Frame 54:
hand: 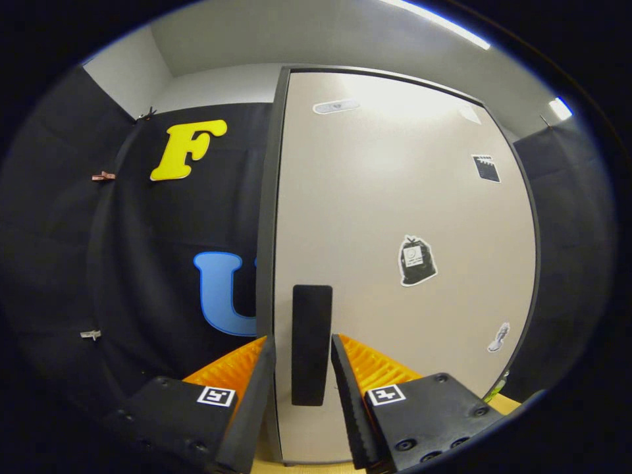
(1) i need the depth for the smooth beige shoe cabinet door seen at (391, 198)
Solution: ~20.6 cm
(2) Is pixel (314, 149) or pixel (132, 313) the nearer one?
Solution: pixel (314, 149)
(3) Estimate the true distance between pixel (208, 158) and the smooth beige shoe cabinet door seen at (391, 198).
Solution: ~65.2 cm
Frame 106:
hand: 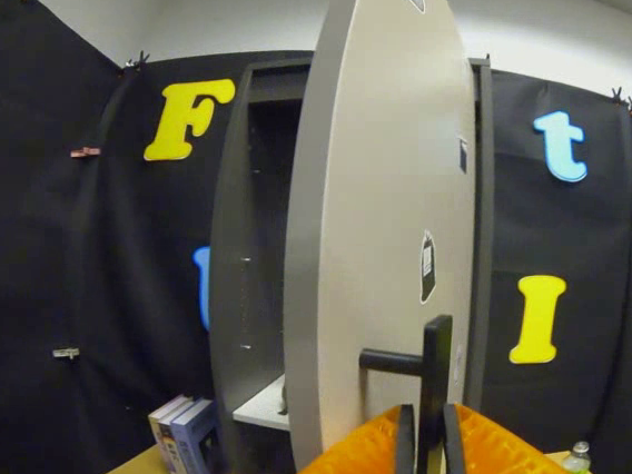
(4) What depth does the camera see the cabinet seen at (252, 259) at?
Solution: ~58.5 cm
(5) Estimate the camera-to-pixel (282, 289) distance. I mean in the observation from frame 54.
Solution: ~17.9 cm
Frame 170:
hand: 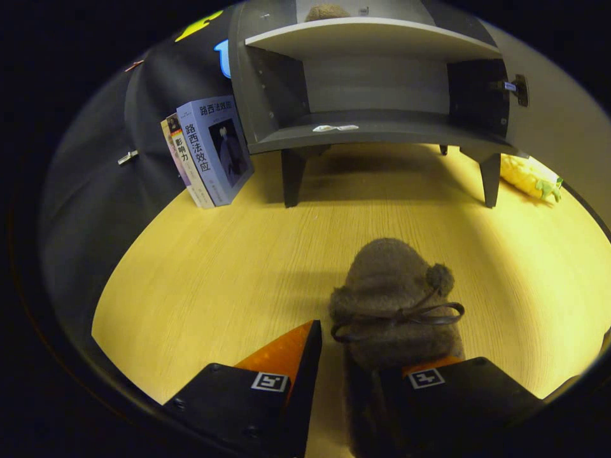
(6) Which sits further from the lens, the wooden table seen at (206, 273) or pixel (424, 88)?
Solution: pixel (424, 88)
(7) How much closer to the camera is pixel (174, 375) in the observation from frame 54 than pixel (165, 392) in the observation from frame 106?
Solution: 41.7 cm
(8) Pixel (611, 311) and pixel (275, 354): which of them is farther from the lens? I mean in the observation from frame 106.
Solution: pixel (611, 311)
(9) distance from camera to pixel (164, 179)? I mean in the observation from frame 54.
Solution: ~58.5 cm
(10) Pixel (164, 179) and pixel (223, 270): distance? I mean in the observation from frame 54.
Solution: ~42.6 cm
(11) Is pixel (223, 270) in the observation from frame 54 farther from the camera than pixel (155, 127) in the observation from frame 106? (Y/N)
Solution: N
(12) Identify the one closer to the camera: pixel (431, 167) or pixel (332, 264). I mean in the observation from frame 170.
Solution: pixel (332, 264)
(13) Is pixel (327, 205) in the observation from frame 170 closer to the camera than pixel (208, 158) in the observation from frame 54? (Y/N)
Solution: Y
